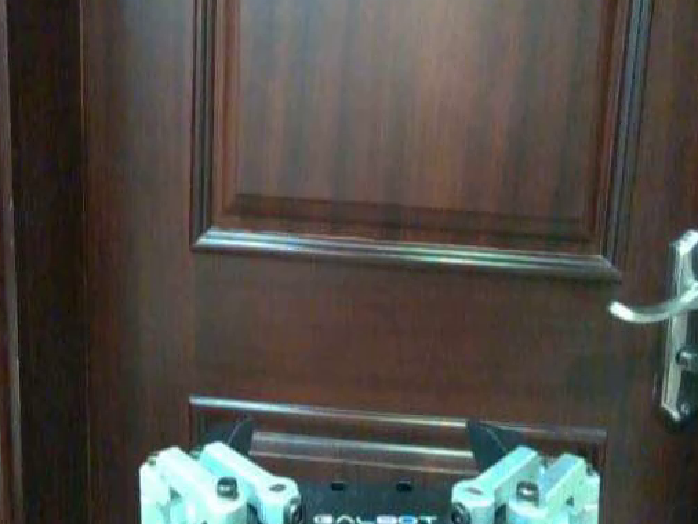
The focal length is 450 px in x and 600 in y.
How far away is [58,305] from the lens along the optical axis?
38.7 centimetres

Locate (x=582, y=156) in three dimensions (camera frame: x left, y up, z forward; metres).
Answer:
(-0.219, 0.074, 0.427)

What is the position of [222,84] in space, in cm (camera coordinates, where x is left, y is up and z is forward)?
(11.8, 12.3, 41.6)

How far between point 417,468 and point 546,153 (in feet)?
0.866

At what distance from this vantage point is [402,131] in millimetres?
422

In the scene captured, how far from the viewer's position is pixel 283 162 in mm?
424

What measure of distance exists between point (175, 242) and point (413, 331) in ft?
0.786

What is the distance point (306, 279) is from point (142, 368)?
0.177 m

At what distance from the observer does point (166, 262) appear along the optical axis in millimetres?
429

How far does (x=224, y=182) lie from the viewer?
1.394 feet

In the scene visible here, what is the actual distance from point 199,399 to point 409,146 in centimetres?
27.6

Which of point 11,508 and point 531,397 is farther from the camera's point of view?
point 531,397

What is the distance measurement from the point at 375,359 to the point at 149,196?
0.248 meters

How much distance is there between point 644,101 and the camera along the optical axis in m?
0.422

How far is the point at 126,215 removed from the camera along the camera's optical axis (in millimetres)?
425

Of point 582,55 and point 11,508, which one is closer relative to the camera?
point 11,508

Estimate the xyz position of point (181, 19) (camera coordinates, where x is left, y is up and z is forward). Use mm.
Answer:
(154, 166, 411)

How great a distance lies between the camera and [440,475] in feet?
1.506

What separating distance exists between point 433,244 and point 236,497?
0.331 metres

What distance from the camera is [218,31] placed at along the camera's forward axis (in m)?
0.412

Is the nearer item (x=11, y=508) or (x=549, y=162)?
(x=11, y=508)
